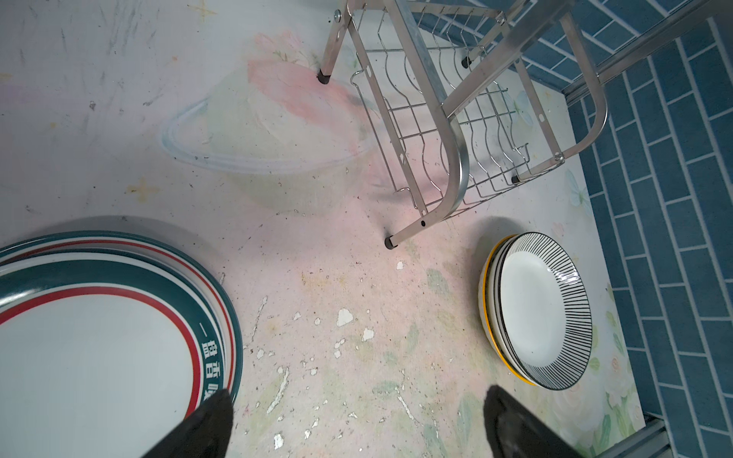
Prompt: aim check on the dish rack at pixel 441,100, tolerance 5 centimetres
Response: no

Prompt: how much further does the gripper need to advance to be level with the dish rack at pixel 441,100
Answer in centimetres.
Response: 16.6

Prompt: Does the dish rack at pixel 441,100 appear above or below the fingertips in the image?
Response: above

